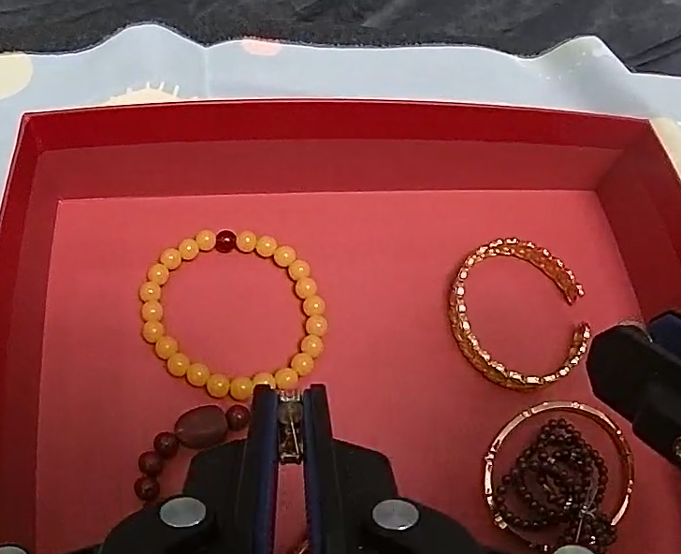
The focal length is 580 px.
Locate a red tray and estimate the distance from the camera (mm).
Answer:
(7, 241), 146 mm

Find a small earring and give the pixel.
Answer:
(288,429)

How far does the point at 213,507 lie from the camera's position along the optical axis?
3.12 inches

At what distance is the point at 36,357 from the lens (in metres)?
0.167

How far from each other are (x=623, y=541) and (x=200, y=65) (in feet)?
0.867

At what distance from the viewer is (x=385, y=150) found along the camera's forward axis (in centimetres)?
20.7

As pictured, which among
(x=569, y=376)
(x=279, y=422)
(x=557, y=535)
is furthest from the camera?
(x=569, y=376)

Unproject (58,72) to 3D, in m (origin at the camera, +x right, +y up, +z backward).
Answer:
(-0.130, 0.095, -0.232)

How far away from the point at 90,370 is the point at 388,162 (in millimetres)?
130

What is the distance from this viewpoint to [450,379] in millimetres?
195

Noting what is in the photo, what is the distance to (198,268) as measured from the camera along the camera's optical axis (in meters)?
0.197

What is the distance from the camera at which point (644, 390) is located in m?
0.109

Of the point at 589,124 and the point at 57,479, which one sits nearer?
the point at 57,479

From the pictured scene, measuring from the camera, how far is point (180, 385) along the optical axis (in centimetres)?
17.7

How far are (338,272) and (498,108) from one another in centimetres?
8.3

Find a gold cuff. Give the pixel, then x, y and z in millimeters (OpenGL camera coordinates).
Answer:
(518, 313), at (68, -14, -211)

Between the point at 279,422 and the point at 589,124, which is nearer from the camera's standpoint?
the point at 279,422

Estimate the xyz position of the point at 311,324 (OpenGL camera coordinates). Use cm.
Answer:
(-0.9, -1.6, -19.1)

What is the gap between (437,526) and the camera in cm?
7.8

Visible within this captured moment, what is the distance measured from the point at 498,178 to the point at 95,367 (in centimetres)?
17.0
